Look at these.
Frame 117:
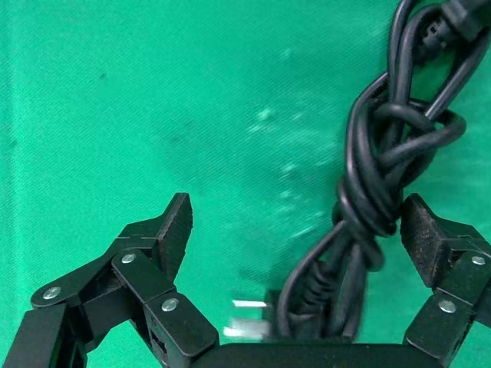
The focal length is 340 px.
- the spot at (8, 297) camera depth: 23.0 centimetres
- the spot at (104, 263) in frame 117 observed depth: 11.1 centimetres
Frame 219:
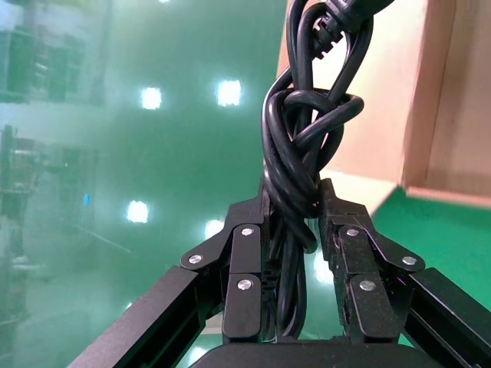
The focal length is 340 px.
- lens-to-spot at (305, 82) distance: 14.2 centimetres
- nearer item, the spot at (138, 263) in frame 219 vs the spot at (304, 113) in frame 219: the spot at (304, 113) in frame 219
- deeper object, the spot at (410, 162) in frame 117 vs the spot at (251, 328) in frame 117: the spot at (251, 328) in frame 117
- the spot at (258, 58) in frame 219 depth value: 49.1 centimetres
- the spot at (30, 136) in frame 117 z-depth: 19.7 centimetres
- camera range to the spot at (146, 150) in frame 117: 18.5 centimetres
